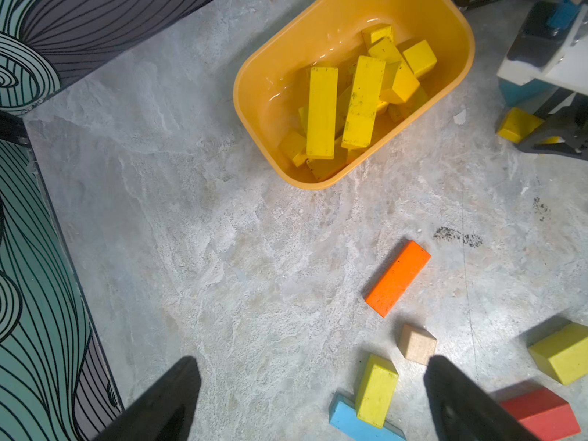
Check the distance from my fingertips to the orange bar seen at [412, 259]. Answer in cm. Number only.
22.7
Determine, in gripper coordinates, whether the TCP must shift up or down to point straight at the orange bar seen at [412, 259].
down
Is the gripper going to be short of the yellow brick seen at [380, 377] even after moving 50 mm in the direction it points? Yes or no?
Yes
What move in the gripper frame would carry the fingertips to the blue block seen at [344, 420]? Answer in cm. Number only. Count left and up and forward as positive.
-3.7, -22.7, 9.5
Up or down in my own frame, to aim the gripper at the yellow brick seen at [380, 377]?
down
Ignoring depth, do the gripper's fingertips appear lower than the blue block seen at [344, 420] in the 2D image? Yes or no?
No
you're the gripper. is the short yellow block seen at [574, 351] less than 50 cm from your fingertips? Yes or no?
Yes
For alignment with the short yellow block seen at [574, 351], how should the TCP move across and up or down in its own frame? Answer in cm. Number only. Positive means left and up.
-27.1, -13.7
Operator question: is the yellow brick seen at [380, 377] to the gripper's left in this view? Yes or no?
No
